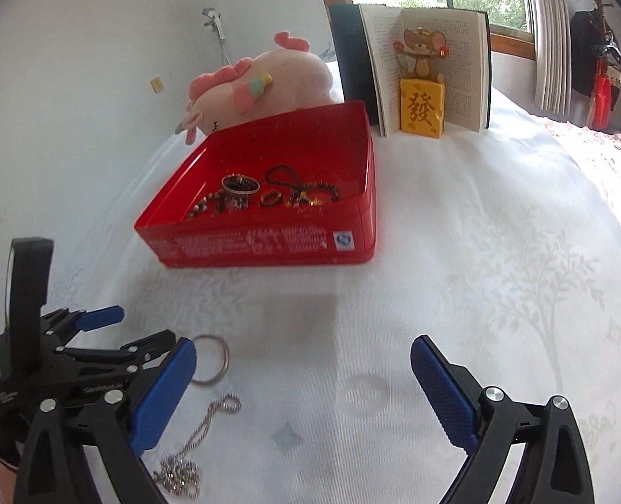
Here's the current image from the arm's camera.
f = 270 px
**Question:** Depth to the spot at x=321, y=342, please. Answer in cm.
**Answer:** Roughly 18.9cm

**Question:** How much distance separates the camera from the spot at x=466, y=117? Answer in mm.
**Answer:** Roughly 347mm

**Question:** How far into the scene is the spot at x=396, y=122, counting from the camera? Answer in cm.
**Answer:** Roughly 37.1cm

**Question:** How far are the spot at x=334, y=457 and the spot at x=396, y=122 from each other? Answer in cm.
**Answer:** Roughly 42.3cm

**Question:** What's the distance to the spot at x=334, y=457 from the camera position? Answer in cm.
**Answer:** Roughly 13.1cm

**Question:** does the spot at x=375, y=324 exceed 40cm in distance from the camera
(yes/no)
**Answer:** No

